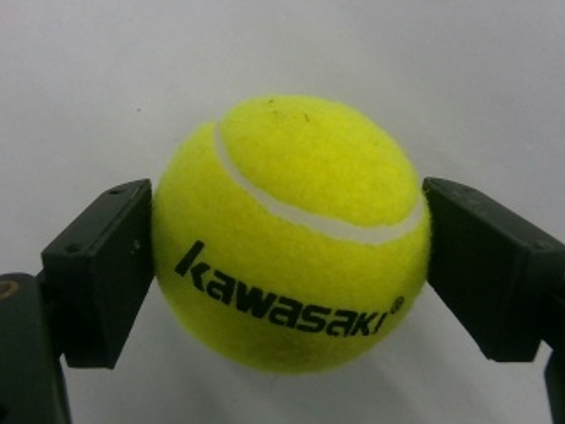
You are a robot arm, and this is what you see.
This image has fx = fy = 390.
The estimated depth of the tennis ball at [292, 234] from the camera is 6.7 cm.
Pixel [117, 80] lies at roughly 13.0 cm from the camera.
The distance from the camera to pixel [94, 177] minus the distance to pixel [271, 239] comes out to 6.1 cm.
Along the camera's viewing axis, pixel [421, 368] is 13.2 cm out.
Seen from the camera, pixel [541, 78] lies at a depth of 13.8 cm.
Of the two, pixel [279, 405] and pixel [521, 354], the one nearest the camera is pixel [521, 354].
The vector from the tennis ball at [292, 234] to pixel [94, 177] has a length of 9.2 cm.
The real-world distance between pixel [421, 368] and pixel [541, 78] is approximately 10.8 cm.
